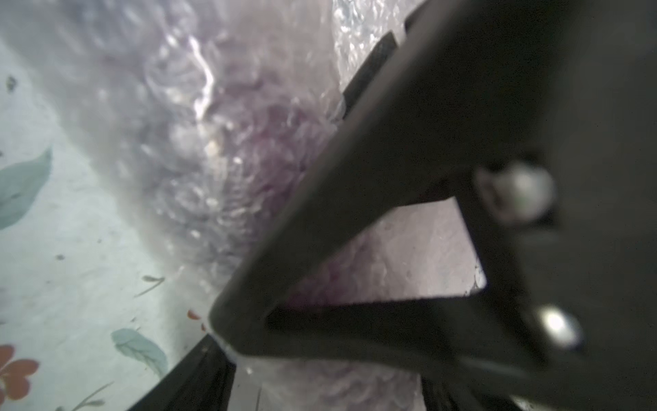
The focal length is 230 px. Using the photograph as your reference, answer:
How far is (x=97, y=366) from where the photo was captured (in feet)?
0.286

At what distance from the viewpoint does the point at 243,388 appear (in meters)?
0.113

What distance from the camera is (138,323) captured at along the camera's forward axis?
9.2cm

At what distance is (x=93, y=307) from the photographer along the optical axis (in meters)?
0.085

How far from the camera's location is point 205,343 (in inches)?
3.04

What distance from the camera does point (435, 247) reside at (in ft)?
0.547

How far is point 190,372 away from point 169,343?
4.3 cm

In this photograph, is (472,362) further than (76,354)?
No

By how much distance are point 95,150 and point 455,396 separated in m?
0.135

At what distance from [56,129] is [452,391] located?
149mm

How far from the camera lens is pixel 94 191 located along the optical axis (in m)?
0.082

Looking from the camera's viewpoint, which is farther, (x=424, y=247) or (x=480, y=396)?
(x=424, y=247)

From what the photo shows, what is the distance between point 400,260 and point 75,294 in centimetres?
15.6

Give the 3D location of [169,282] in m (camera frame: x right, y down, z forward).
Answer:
(-0.065, 0.031, 0.096)

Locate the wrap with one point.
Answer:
(270, 141)

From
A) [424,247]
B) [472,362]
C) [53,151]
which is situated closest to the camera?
[472,362]

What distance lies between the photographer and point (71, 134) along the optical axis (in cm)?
7.7

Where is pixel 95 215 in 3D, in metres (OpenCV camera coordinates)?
(-0.083, 0.005, 0.083)
